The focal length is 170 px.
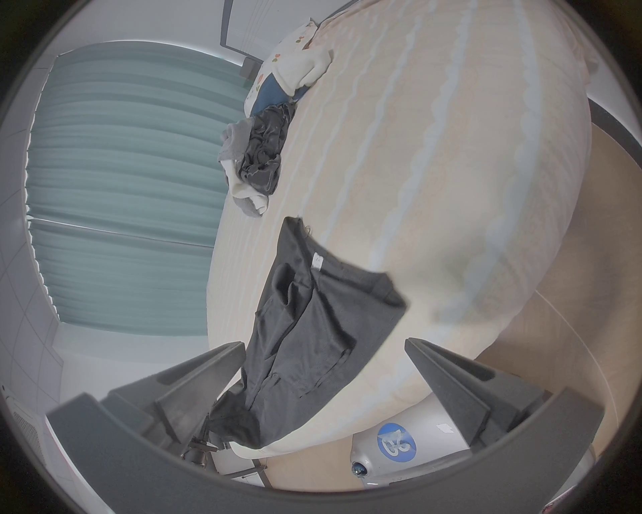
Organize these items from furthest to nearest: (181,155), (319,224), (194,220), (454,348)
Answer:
(194,220) > (181,155) > (319,224) > (454,348)

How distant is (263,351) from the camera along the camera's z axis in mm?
272

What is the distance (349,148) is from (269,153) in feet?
0.886

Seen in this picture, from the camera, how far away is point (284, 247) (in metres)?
0.252

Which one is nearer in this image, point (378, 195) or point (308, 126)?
point (378, 195)

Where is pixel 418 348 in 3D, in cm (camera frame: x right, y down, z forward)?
(4.9, 4.6, 7.4)

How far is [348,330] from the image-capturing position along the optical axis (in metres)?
0.151

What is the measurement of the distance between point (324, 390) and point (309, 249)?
168mm

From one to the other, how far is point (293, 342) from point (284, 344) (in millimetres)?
28

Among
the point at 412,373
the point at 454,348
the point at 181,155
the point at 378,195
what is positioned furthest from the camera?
the point at 181,155

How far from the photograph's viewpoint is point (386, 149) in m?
0.149

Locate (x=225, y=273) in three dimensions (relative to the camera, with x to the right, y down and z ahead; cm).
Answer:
(-42.3, 7.2, 71.2)

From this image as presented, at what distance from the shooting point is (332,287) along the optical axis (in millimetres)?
174

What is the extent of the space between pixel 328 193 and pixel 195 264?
6.608 ft

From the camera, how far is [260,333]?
28.1 centimetres

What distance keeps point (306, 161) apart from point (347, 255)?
0.630 feet

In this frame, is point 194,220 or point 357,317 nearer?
point 357,317

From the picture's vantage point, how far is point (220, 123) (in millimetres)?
1090

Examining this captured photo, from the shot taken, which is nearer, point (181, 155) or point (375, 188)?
point (375, 188)

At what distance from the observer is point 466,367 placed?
49 millimetres

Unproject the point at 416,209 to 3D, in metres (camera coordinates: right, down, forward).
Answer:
(0.075, -0.037, 0.123)

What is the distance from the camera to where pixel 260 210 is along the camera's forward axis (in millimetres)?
398

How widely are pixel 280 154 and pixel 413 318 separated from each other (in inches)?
17.09
